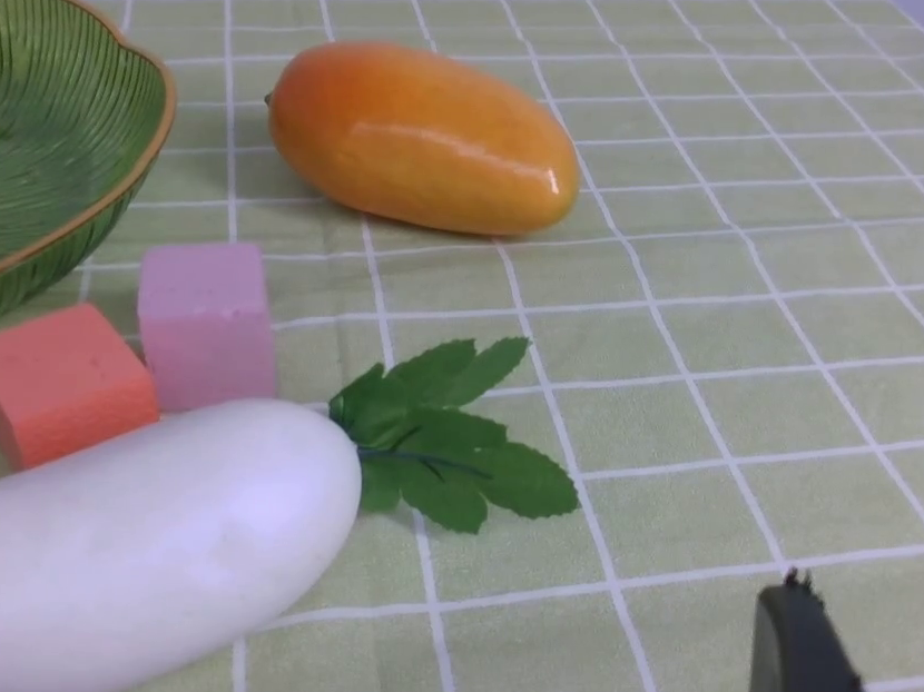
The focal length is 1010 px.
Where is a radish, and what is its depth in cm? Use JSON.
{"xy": [9, 601], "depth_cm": 19.6}
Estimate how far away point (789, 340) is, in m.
0.35
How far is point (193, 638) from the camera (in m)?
0.22
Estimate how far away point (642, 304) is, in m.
0.36
